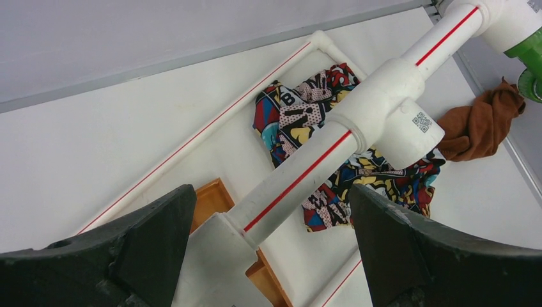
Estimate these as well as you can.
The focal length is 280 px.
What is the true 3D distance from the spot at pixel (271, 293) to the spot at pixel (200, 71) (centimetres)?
45.8
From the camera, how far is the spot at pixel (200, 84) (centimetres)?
57.6
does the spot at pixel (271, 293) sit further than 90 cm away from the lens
No
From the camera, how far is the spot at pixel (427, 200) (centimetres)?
50.3
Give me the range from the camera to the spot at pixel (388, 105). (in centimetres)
16.2
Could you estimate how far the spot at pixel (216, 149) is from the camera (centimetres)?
54.5
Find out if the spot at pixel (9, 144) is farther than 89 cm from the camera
No
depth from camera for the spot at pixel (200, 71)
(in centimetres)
58.4
